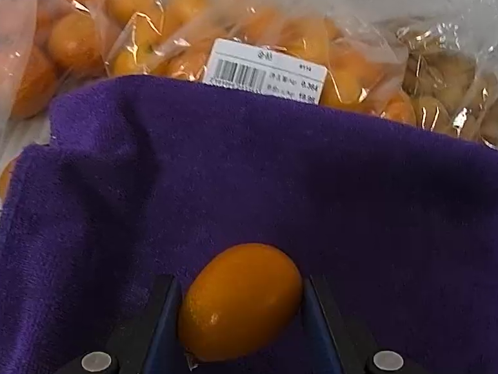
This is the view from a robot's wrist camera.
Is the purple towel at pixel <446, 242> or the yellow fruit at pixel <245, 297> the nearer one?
The yellow fruit.
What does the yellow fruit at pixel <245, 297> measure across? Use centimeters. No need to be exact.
~4cm.
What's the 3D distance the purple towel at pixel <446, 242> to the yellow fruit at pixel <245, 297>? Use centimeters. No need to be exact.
~12cm.
